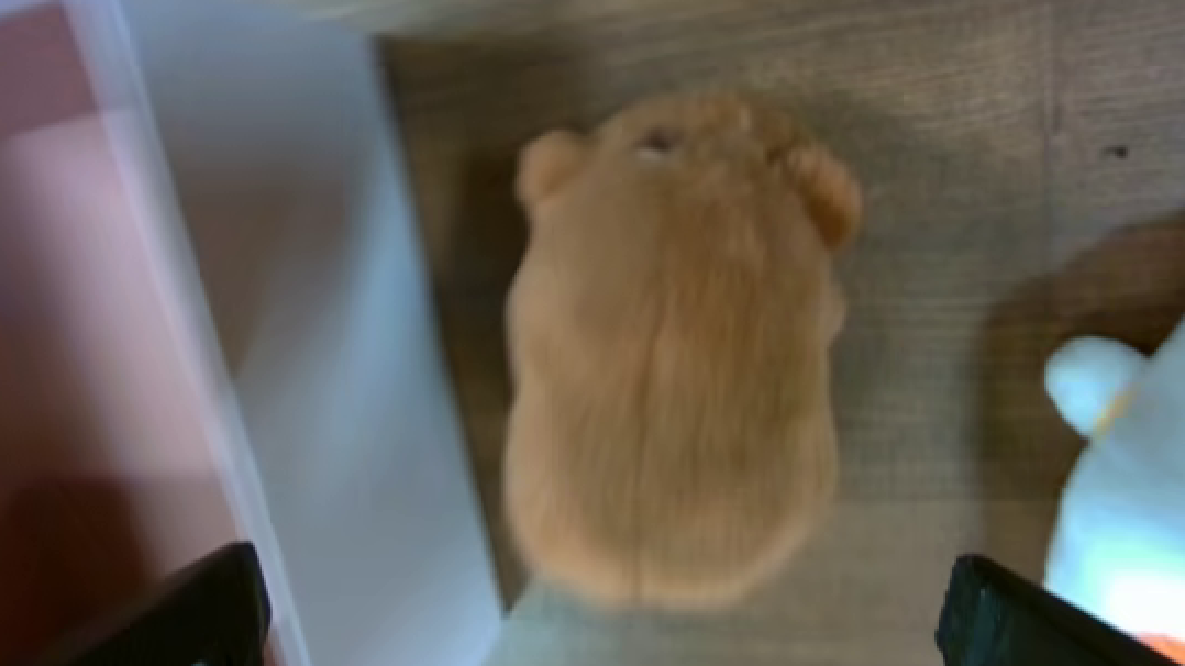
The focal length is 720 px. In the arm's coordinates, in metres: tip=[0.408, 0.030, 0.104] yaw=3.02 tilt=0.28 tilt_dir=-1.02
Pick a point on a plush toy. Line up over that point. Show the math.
Plush toy: at (693, 207)
Spot straight below the gripper: (647, 479)
Gap right in the picture ≈ 0.006 m
Gap up in the picture ≈ 0.047 m
Picture right, in the arm's axes = (cos(yaw), sin(yaw)) = (cos(3.02), sin(3.02)) = (-0.993, 0.121)
Picture up, in the arm's axes = (-sin(yaw), cos(yaw)) = (-0.121, -0.993)
Move = gap right × picture right + gap up × picture up = 0.006 × (-0.993, 0.121) + 0.047 × (-0.121, -0.993) = (-0.012, -0.046) m
Target = tip + move = (0.408, 0.030) + (-0.012, -0.046) = (0.396, -0.016) m
Length of the move = √((-0.012)² + (-0.046)²) = 0.048 m
Lined up before the move (within 0.02 m)? 0.048 ≥ 0.02, so no
